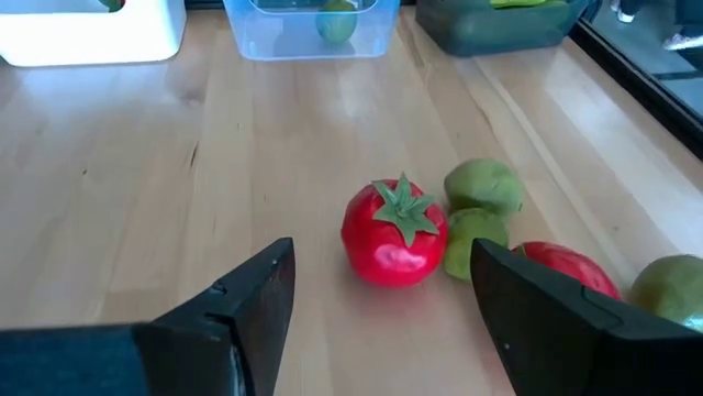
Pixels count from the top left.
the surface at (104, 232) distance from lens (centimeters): 26.4
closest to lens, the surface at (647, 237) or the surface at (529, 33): surface at (647, 237)
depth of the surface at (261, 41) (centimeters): 39.6
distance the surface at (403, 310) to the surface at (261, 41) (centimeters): 32.3
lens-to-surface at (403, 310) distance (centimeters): 23.8
